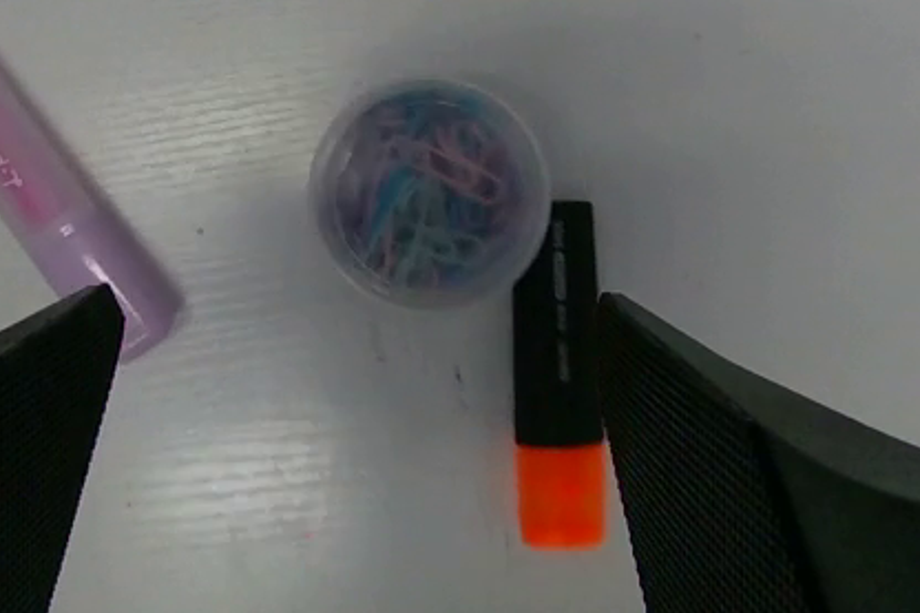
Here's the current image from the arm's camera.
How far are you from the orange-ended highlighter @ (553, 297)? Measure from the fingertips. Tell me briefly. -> Looks like 11.9 cm.
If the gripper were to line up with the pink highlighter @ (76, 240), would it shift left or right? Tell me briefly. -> Looks like left.
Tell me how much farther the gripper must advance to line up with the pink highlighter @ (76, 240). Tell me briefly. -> Looks like 6.7 cm.
